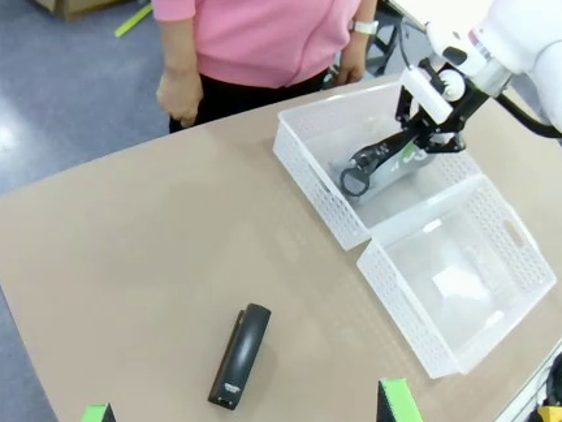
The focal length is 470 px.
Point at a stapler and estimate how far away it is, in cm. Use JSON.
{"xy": [238, 356], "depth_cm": 51.0}
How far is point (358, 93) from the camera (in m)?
0.69
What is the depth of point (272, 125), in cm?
72.0
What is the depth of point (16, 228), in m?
0.57
